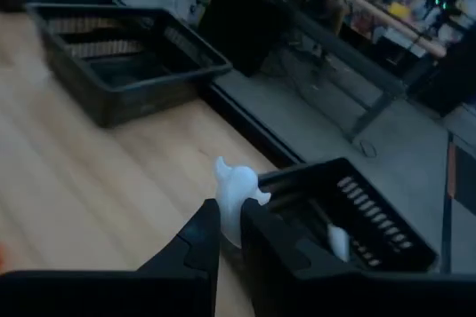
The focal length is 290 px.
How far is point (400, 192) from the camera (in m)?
2.201
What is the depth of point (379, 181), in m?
2.162
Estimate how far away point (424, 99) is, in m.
3.687
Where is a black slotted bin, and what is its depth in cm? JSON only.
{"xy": [131, 61], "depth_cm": 32.4}
